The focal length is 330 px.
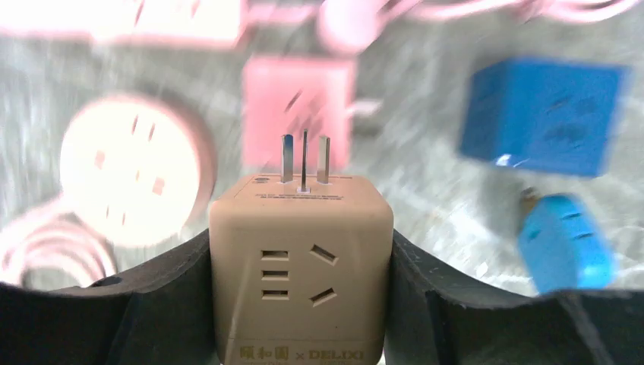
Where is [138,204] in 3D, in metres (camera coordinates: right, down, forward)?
(-0.127, 0.014, 0.227)

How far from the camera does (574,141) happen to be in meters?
0.171

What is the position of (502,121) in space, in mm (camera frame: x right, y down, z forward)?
(97, -34, 174)

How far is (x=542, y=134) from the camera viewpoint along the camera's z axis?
0.171 m

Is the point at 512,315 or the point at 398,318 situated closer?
the point at 512,315

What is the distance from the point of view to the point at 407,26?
0.223m

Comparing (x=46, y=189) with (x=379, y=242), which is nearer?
(x=379, y=242)

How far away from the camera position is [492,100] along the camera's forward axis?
0.187 meters

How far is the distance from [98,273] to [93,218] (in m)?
0.067

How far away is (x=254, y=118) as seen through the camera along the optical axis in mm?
182

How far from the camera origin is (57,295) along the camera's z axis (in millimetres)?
44

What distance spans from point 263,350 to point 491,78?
187 millimetres

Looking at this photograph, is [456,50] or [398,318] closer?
[398,318]

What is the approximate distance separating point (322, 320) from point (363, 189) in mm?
45

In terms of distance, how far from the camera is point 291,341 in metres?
0.099

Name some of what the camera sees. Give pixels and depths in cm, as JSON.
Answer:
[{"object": "blurred pink cube socket", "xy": [262, 106], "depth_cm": 18.0}, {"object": "beige cube plug", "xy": [301, 274], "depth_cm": 9.5}]

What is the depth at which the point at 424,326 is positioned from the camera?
0.074m

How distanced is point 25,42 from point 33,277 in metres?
0.189
